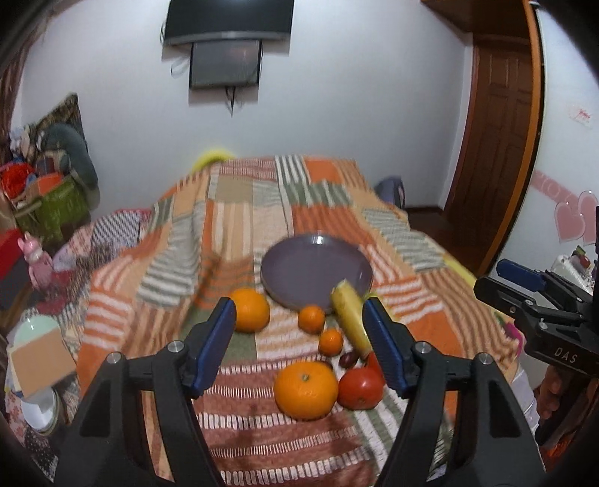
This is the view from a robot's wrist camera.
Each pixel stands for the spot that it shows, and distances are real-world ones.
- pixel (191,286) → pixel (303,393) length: 24.3 cm
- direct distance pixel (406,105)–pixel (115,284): 195.3 cm
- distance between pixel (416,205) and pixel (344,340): 209.7 cm
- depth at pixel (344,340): 28.3 cm
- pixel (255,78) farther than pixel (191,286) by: 68.5 cm
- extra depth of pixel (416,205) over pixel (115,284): 174.2 cm
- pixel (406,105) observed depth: 141.7 cm
